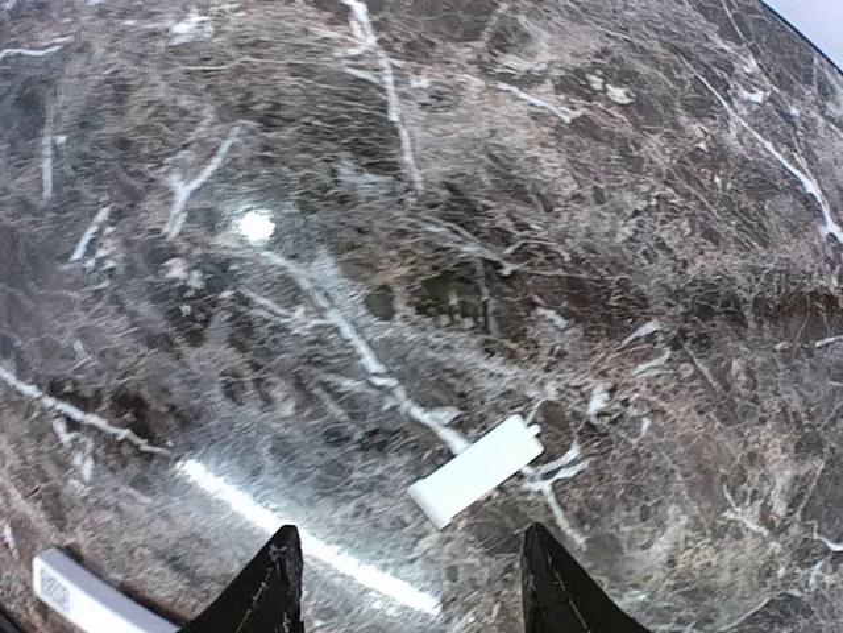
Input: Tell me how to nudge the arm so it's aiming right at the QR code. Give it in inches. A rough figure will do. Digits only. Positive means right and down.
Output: (-9, +6)
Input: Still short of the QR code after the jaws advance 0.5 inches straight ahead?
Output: Yes.
